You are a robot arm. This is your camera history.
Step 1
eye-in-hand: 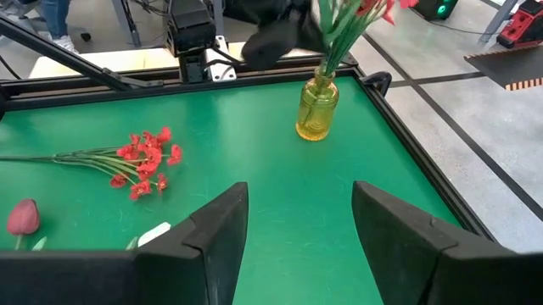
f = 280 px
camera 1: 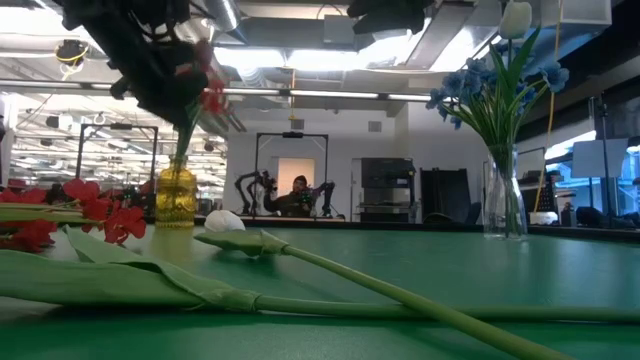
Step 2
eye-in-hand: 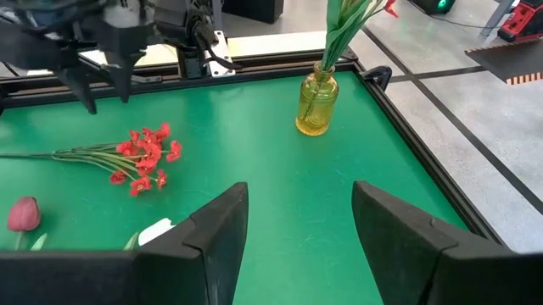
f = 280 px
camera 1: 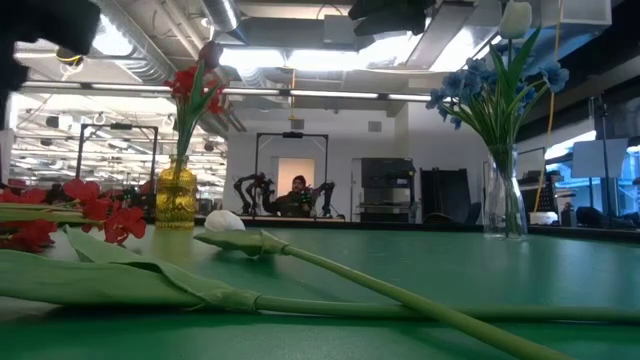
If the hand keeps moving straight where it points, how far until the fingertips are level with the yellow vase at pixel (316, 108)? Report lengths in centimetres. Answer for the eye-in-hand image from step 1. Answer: Looking down the gripper's axis, the fingertips are behind the yellow vase at pixel (316, 108) by 36.9 cm.
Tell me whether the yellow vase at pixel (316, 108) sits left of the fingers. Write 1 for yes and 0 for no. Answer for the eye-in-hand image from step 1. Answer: 0
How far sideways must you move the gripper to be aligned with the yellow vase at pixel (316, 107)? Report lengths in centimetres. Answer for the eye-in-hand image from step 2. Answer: The lateral move that lines the hand up with the yellow vase at pixel (316, 107) is 6.7 cm right.
